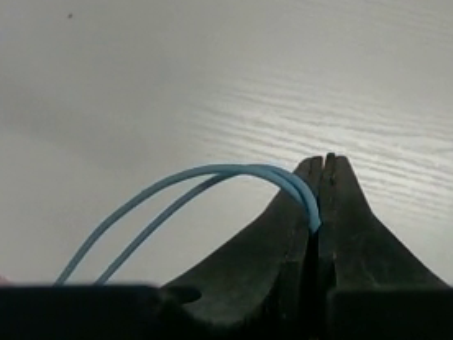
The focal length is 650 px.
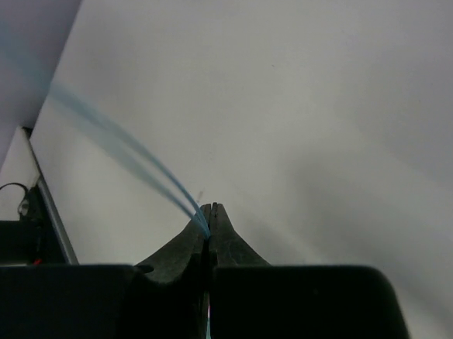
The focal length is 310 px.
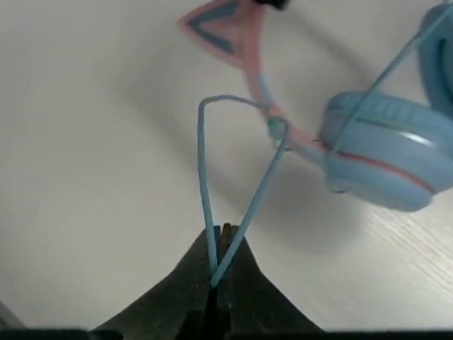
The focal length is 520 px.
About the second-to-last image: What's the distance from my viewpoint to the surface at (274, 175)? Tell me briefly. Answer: Depth: 20.5 centimeters.
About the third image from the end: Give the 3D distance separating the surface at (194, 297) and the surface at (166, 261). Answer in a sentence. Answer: I'd say 28.2 centimeters.
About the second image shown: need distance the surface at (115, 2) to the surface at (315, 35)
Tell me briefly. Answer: Estimated: 32.7 centimeters.
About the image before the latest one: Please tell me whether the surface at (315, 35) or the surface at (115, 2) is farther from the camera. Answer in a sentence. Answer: That's the surface at (115, 2).
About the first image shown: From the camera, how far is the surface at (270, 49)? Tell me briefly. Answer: Around 37.7 centimeters.
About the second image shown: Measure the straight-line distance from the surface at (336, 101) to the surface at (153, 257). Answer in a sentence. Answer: The distance is about 14.7 centimeters.
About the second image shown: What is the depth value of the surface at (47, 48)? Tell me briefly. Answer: Depth: 56.1 centimeters.
